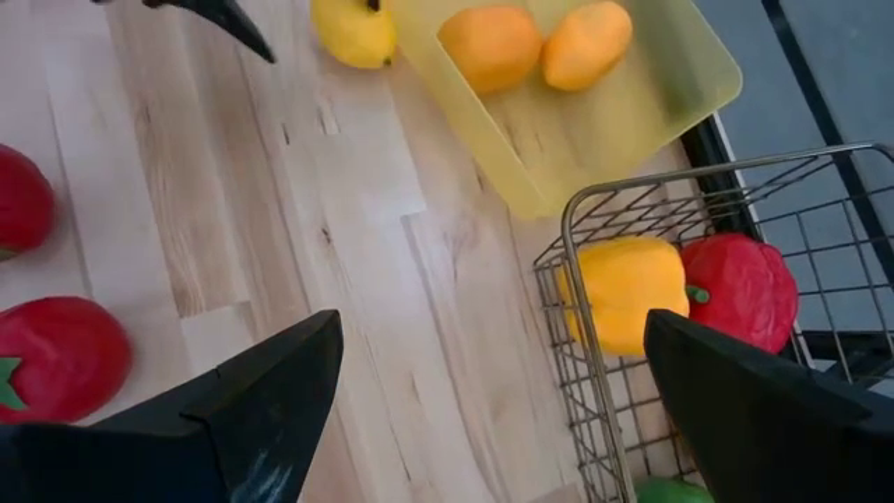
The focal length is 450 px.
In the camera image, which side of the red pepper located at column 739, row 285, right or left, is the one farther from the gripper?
right
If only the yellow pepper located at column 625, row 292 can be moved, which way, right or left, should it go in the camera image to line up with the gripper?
left
